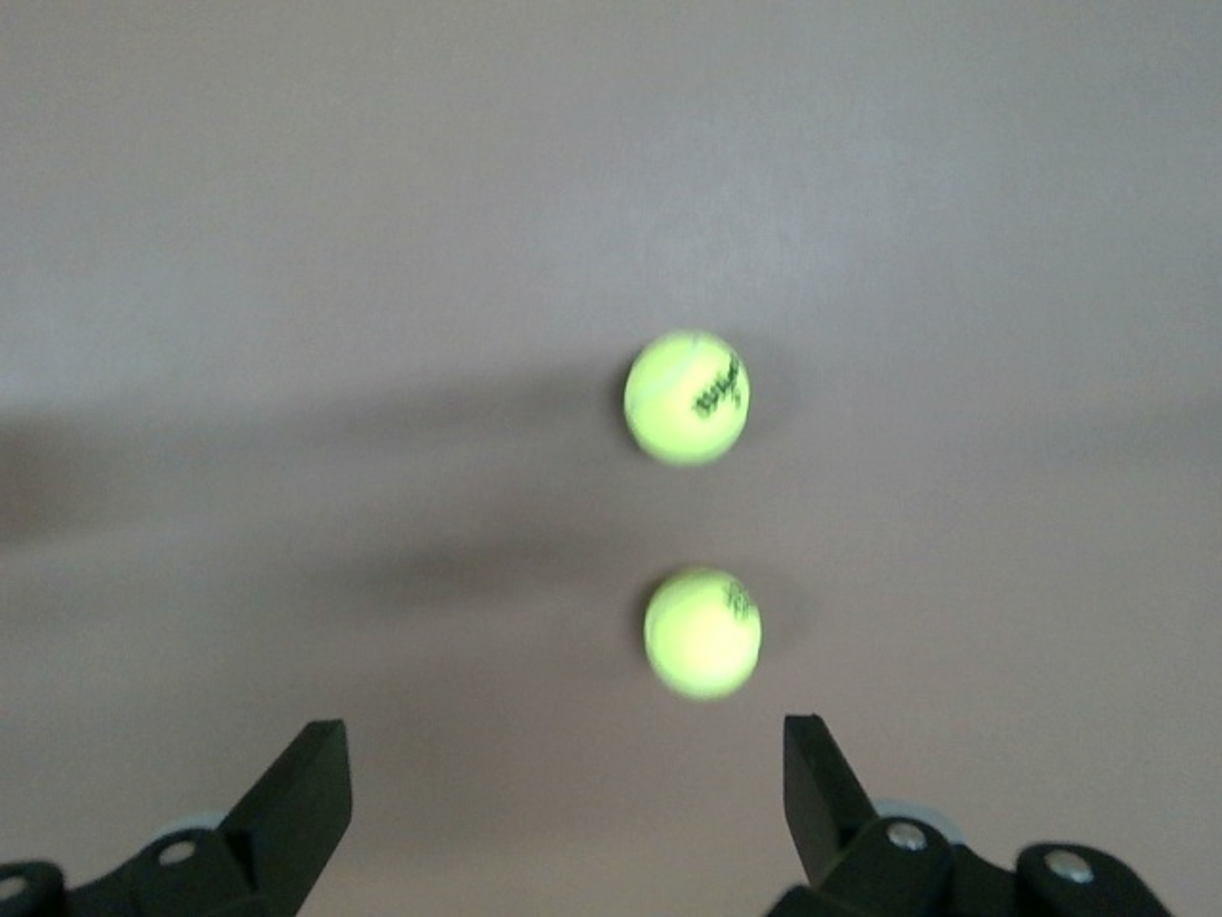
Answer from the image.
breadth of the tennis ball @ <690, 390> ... 6.5 cm.
